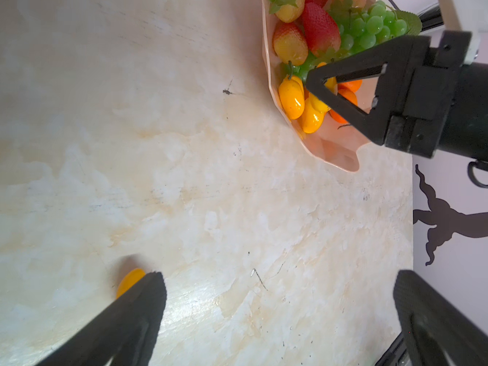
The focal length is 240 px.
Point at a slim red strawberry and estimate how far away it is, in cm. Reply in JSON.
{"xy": [321, 29], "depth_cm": 25.8}
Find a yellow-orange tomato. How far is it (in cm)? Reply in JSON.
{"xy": [292, 87], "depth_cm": 24.7}
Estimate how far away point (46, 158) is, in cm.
15.0
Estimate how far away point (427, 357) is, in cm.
7.8
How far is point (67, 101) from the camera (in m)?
0.157
